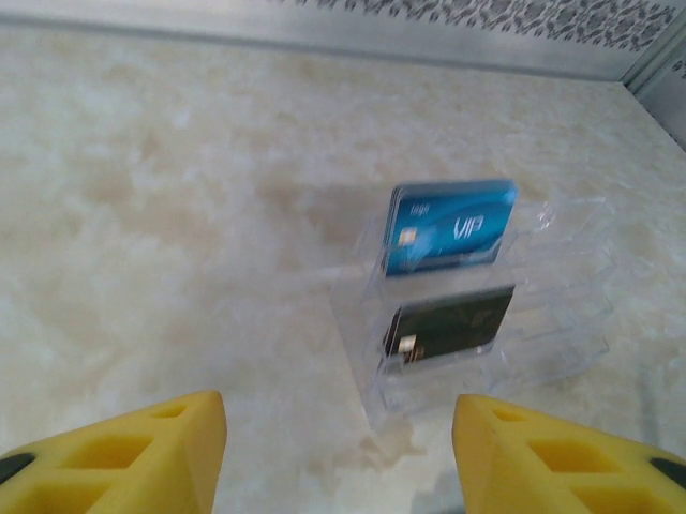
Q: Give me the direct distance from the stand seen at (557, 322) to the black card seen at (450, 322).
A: 16.2 cm
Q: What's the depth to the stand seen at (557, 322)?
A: 36.5 cm
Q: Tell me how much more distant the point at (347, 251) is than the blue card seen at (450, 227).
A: 9.3 cm
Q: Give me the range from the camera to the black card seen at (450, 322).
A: 26.0 cm
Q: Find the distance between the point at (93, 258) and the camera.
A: 28.8 cm
